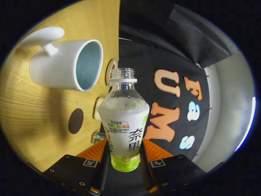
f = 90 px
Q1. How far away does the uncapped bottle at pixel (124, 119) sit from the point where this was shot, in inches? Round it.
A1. around 3 inches

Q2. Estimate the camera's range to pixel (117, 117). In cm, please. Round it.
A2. around 8 centimetres

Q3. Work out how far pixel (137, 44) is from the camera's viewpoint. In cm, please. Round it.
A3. around 87 centimetres

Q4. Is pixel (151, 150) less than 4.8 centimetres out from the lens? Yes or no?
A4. no

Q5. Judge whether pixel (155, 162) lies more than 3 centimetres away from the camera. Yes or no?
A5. yes

